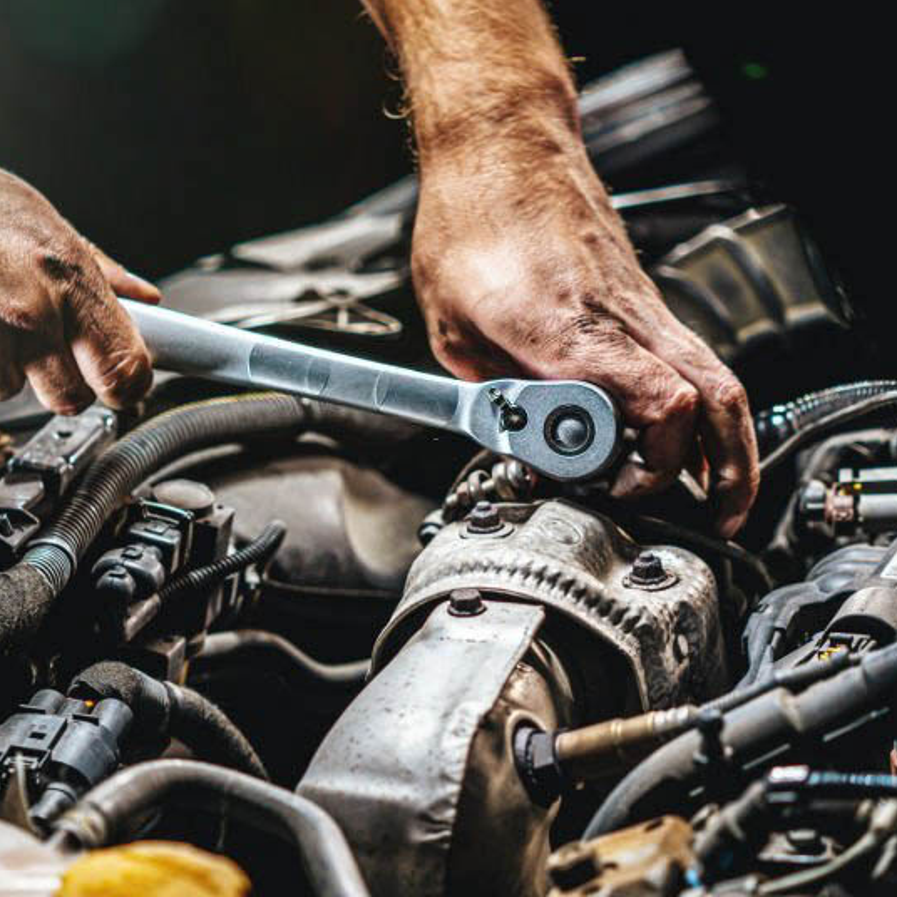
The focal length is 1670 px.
In this picture, how far from the camera is the rusty metal part at (581,599)?
~568mm.
Let me know the depth of the black cable at (54,566).
~602mm.
